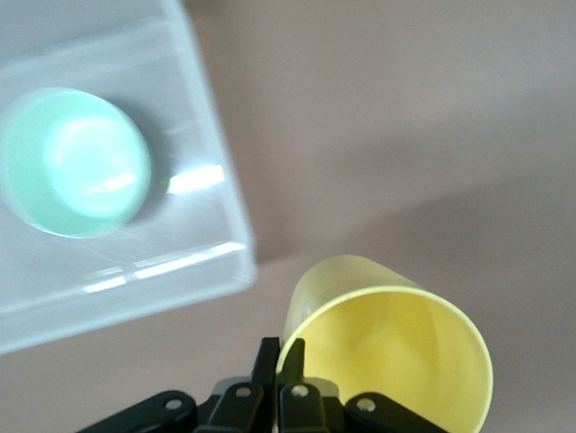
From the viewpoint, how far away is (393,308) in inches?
9.10

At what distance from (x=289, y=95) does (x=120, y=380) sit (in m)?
0.328

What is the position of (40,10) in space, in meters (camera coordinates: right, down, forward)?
(-0.183, -0.153, 0.307)

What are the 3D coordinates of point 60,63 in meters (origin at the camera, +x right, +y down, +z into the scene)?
(-0.204, -0.137, 0.368)

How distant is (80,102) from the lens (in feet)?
1.204

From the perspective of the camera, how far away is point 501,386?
0.400m

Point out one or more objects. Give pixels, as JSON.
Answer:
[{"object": "clear box", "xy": [98, 273]}]

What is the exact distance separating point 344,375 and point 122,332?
269 millimetres

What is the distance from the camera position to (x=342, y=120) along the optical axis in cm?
36.9

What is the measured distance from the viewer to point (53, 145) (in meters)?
0.378

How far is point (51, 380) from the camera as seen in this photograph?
408 mm

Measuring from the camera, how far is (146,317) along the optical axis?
0.397 m

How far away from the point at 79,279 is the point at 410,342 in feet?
1.065

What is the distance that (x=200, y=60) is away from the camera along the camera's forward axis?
365 millimetres

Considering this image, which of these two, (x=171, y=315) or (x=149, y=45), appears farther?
(x=171, y=315)

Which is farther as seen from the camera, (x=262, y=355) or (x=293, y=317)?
(x=293, y=317)

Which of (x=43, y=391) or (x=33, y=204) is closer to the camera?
(x=33, y=204)

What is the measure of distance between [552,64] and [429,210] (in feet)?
0.575
